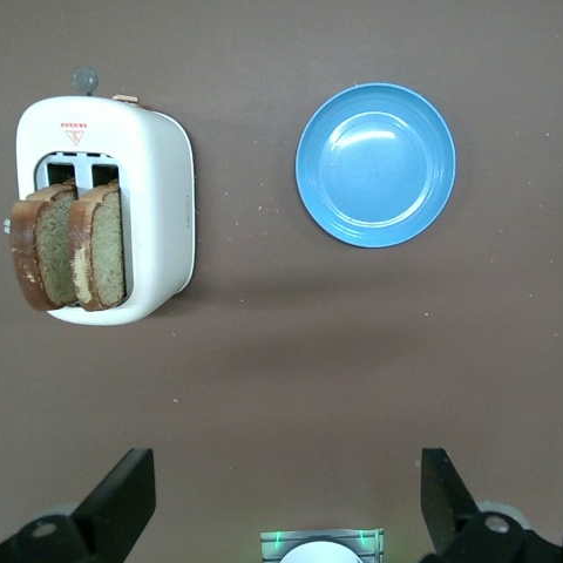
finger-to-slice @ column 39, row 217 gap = 33cm.
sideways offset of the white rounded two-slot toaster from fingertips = Left by 20cm.
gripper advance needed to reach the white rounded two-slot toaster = 27cm.
